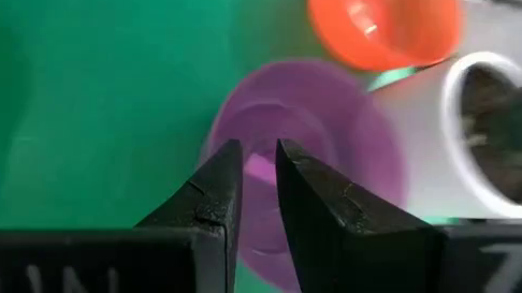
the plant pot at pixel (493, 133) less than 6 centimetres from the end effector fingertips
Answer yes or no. no
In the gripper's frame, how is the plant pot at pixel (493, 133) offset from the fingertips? right by 12.8 centimetres / down by 2.5 centimetres / forward by 7.1 centimetres
